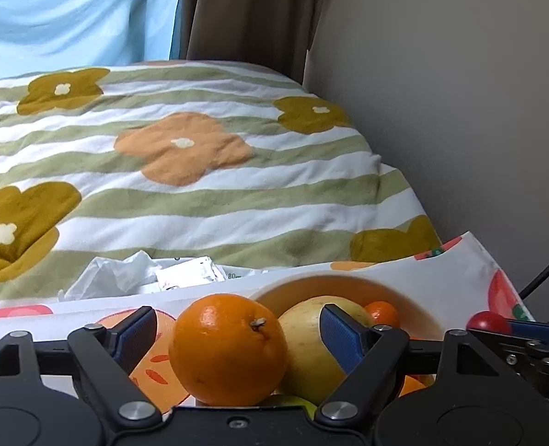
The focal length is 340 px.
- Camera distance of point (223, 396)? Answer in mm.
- 144 millimetres.
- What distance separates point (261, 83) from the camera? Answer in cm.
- 104 centimetres.
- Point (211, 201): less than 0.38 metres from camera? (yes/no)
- No.
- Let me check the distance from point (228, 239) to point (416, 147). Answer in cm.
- 66 centimetres.
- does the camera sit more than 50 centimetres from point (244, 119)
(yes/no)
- Yes.
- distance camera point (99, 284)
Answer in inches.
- 13 inches.
